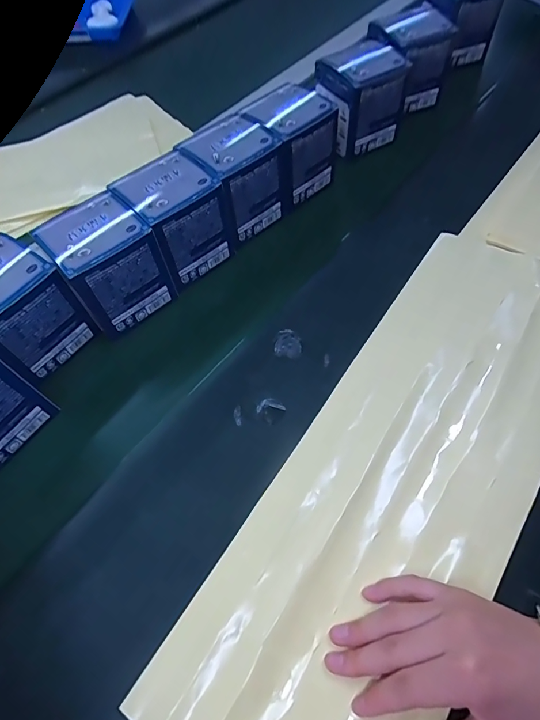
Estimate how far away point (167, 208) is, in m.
0.370
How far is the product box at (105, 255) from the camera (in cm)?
37.8
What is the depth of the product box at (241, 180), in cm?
43.5
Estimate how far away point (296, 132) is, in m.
0.418
